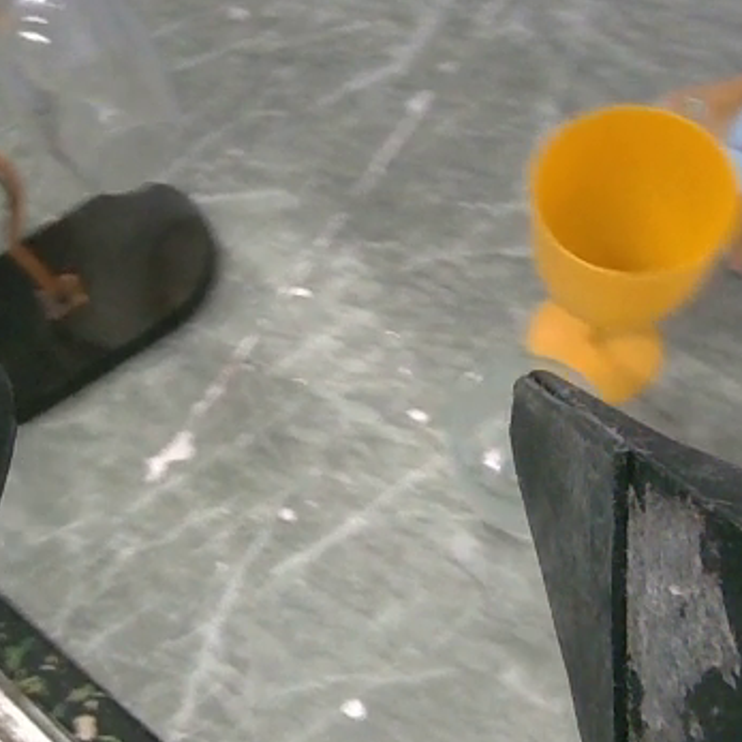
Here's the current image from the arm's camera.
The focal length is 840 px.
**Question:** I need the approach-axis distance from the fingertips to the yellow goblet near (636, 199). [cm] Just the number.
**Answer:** 19.9

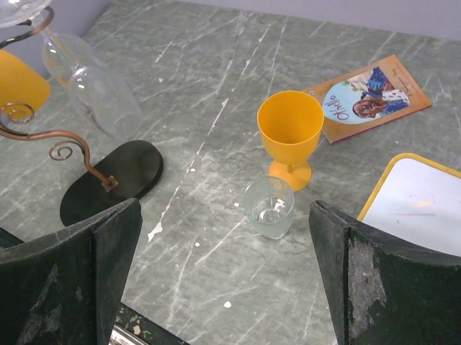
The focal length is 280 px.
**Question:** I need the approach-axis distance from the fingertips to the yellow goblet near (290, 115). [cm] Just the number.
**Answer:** 23.3

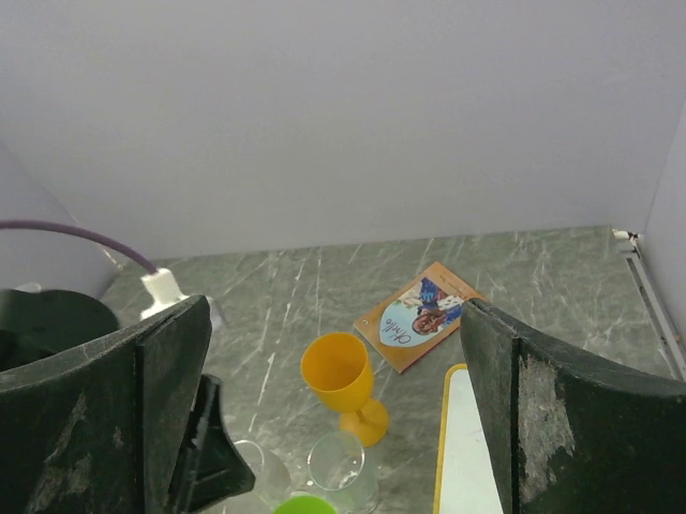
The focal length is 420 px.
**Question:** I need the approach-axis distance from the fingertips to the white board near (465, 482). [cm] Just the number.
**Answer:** 1.7

